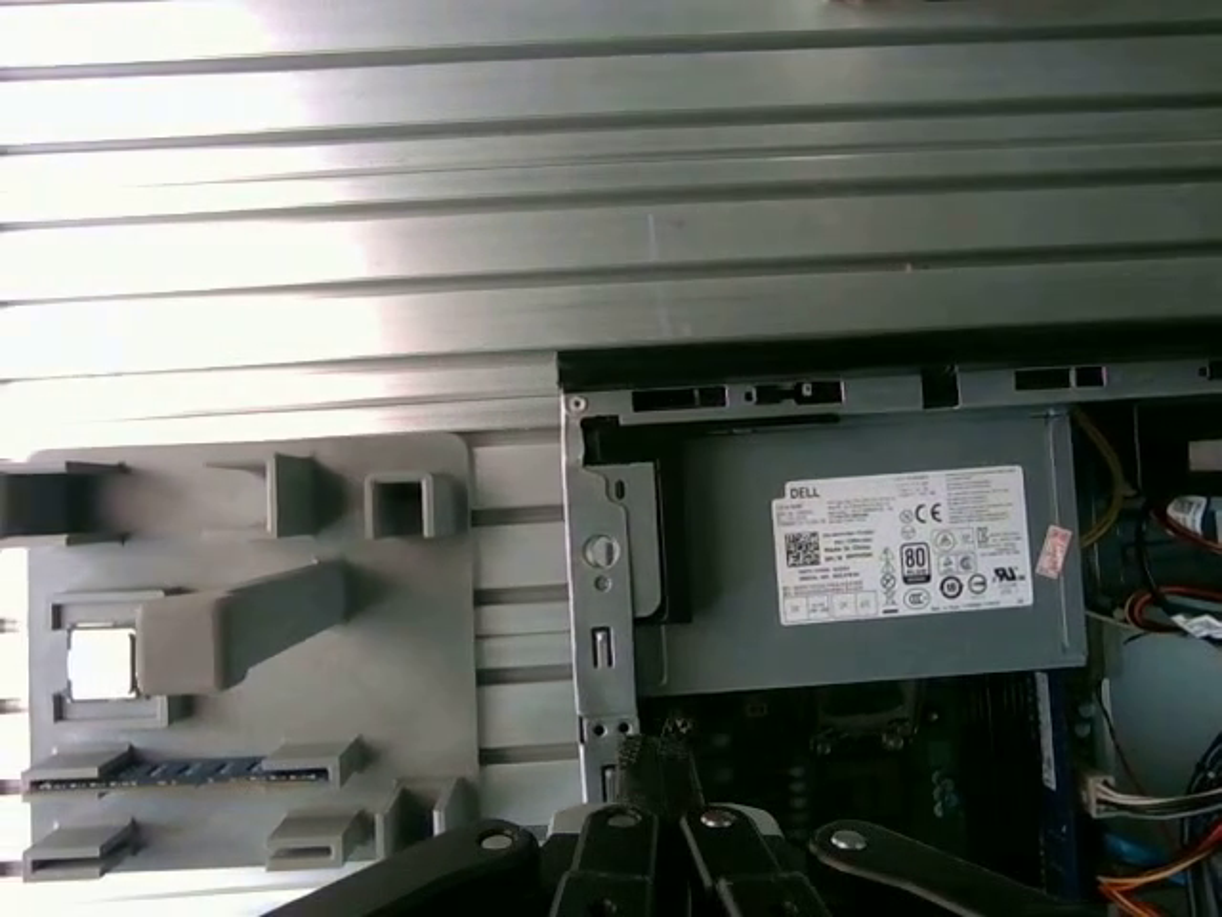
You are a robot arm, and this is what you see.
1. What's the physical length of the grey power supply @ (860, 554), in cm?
Around 11.7 centimetres long.
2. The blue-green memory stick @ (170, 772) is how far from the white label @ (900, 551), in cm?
Just about 34.2 centimetres.
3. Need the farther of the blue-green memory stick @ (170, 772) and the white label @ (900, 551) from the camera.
It's the blue-green memory stick.
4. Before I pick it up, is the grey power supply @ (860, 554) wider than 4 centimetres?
Yes
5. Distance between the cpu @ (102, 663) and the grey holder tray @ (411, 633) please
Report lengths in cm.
~14.5 centimetres
